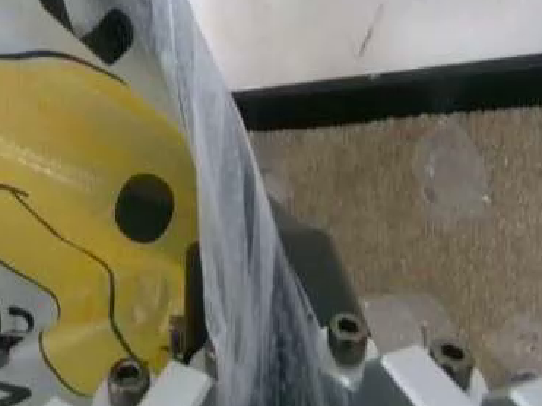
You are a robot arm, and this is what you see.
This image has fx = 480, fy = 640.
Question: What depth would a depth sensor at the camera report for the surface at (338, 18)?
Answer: Approx. 487 mm

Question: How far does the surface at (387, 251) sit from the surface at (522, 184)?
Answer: Approx. 134 mm

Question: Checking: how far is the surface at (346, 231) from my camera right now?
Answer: Approx. 520 mm

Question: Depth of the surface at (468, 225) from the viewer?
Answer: Approx. 494 mm

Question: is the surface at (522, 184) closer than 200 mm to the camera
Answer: No

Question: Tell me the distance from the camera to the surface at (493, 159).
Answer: Approx. 514 mm

